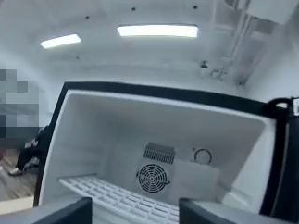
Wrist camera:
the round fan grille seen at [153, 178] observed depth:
37.4 centimeters
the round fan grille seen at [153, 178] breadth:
8.3 centimeters
